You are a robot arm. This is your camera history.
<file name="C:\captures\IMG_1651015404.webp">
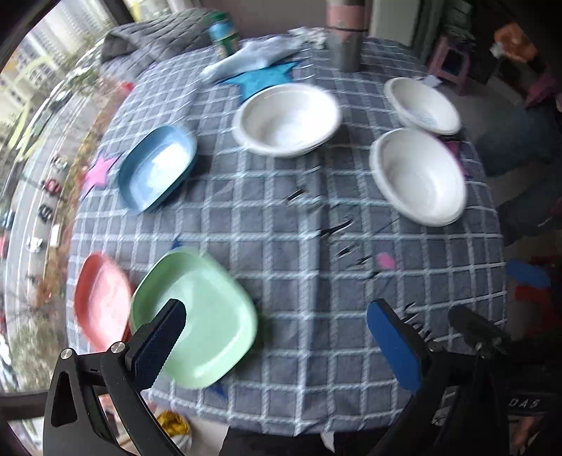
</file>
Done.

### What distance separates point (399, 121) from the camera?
Along the camera's viewing axis, point (399, 121) is 25.5 centimeters out.

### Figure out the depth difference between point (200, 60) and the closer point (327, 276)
Relative to the camera, point (200, 60) is deeper than point (327, 276) by 14.6 centimeters.

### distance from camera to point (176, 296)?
The depth of point (176, 296) is 22.4 centimeters.

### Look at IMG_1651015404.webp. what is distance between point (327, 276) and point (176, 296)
The direct distance between point (327, 276) and point (176, 296) works out to 16.8 centimeters.

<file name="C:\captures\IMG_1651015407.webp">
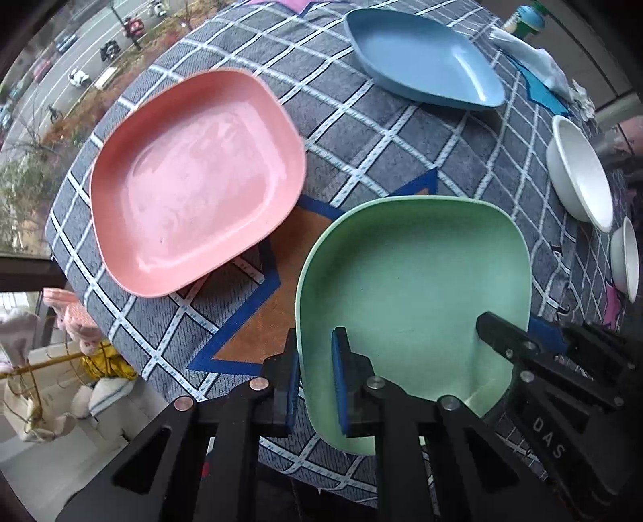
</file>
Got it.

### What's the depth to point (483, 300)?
In this image, the depth of point (483, 300) is roughly 12.1 centimeters.

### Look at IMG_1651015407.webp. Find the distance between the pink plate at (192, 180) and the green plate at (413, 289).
The green plate at (413, 289) lies at a distance from the pink plate at (192, 180) of about 14.0 centimeters.

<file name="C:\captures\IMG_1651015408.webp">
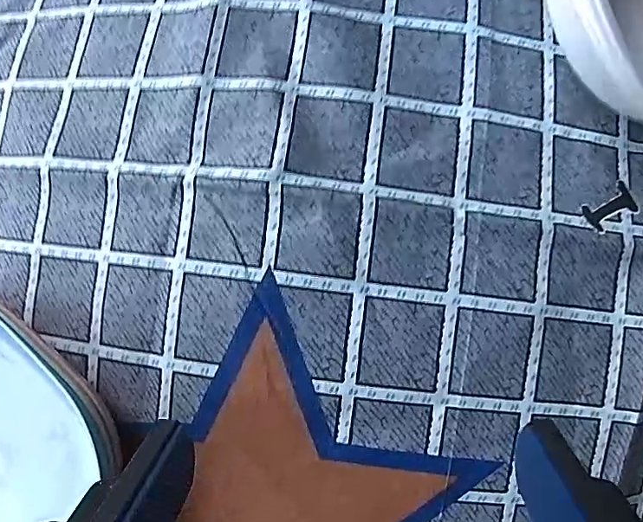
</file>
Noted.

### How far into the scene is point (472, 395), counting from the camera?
Relative to the camera, point (472, 395) sits at a depth of 20.3 centimeters.

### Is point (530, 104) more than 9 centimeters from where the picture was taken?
Yes

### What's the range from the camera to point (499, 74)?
From the viewpoint of this photo, point (499, 74) is 21.4 centimeters away.

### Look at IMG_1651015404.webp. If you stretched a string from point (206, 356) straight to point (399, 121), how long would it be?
The actual distance between point (206, 356) and point (399, 121) is close to 41.2 centimeters.

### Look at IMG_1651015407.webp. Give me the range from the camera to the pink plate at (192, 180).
The pink plate at (192, 180) lies at roughly 12.8 centimeters from the camera.

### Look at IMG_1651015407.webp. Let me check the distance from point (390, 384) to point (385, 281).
Point (390, 384) and point (385, 281) are 5.8 centimeters apart.

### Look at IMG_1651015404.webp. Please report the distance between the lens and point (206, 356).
Point (206, 356) appears at a camera distance of 20.4 centimeters.

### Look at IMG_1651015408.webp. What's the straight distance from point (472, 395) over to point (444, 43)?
distance from point (472, 395) to point (444, 43) is roughly 15.0 centimeters

